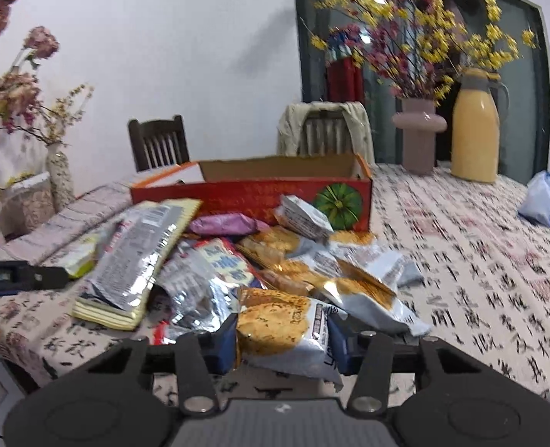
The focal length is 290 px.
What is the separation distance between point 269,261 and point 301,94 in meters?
2.054

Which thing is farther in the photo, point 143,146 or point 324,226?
point 143,146

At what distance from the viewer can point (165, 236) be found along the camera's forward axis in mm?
268

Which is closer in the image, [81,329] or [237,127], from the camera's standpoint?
[81,329]

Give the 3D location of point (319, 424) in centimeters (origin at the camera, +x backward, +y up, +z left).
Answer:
(-4.6, -3.9, -0.9)

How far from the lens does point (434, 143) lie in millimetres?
646

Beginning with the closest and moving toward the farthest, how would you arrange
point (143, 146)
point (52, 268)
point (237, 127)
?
1. point (52, 268)
2. point (143, 146)
3. point (237, 127)

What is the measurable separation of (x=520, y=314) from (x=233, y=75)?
2147mm

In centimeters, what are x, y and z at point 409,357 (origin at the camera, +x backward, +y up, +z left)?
(-7.8, -4.3, -4.4)

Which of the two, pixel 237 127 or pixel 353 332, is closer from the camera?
pixel 353 332

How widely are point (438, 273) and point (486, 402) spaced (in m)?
0.226

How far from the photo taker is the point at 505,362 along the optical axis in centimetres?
12.6

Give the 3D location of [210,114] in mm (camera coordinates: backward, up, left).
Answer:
(-1788, 733, 433)

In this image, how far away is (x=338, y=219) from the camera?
325mm

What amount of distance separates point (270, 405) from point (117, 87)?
1241mm

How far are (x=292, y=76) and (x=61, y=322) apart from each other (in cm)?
216.7

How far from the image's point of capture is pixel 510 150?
6.347ft

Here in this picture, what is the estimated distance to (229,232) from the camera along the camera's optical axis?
11.37 inches

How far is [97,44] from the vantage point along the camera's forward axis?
0.774 metres

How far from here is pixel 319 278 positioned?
0.720 ft

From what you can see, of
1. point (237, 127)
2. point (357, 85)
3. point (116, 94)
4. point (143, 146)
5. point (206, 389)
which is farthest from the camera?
point (237, 127)

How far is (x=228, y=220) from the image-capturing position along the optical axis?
290mm

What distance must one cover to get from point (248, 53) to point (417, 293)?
2138 millimetres
